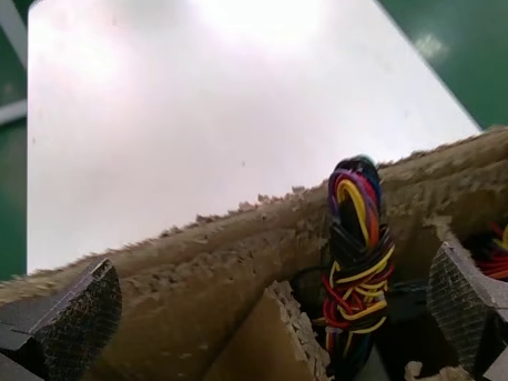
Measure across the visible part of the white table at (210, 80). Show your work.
Actual span: about 58.9 cm
Edges: (28, 138), (394, 22)
Apparent span = sqrt((394 - 28)^2 + (138 - 22)^2) = 384 px
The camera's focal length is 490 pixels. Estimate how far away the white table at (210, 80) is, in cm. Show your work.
Distance from the camera = focal length * actual span / apparent span = 490 * 58.9 / 384 = 75.2 cm
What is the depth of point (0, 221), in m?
1.48
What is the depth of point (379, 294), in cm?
22.8
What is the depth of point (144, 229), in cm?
58.7
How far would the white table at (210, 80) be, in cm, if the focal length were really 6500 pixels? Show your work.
Distance from the camera = focal length * actual span / apparent span = 6500 * 58.9 / 384 = 997.0 cm
